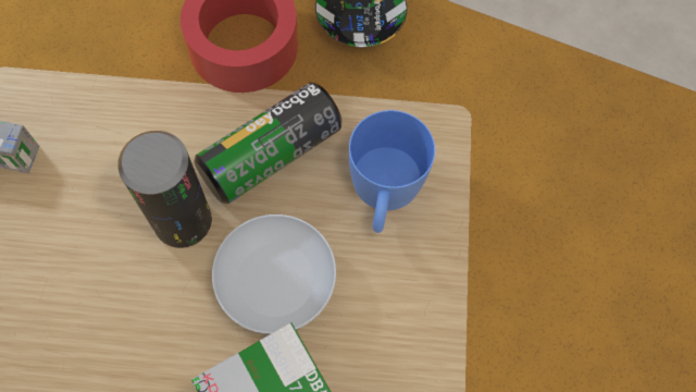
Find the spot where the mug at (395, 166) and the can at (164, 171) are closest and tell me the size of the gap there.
~12.9 centimetres
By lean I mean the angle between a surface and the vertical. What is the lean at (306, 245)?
~59 degrees
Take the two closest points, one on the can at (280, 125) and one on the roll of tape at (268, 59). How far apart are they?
~3.6 centimetres
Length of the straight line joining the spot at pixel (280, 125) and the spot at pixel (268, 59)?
~7.4 centimetres
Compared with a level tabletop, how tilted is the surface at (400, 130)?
~86 degrees
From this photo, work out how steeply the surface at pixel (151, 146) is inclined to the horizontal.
~0 degrees
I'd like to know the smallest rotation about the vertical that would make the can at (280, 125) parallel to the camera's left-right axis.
~37 degrees
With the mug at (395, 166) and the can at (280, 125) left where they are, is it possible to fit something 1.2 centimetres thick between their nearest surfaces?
Yes
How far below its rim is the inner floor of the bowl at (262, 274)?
~2.2 centimetres
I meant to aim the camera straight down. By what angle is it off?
~23 degrees
